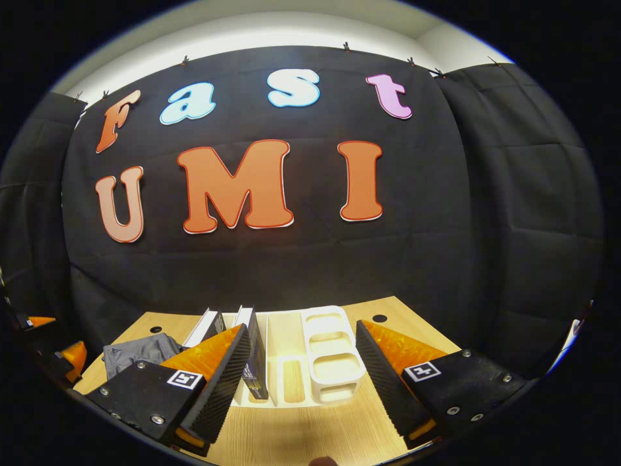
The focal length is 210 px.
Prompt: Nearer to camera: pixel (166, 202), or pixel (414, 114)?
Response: pixel (166, 202)

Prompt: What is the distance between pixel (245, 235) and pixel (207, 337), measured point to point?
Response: approx. 416 mm

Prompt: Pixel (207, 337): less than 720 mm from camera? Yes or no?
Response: yes

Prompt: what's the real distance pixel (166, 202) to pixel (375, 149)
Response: approx. 793 mm

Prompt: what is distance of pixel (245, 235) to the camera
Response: approx. 660 mm

